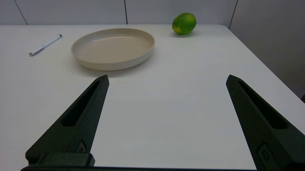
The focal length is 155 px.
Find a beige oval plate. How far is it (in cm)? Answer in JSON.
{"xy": [113, 48], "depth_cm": 41.1}
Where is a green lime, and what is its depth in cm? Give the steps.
Pixel: (184, 23)
Opposite edges: (173, 30), (194, 16)
Span in the image = √((194 − 173)² + (30 − 16)²) = 25 px
Physical span ≈ 7.3 cm
Depth = focal length × physical span ÷ span in the image = 155 × 7.3 ÷ 25 = 45.3 cm
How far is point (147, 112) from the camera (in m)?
0.241
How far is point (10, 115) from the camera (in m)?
0.241
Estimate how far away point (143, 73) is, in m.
0.324
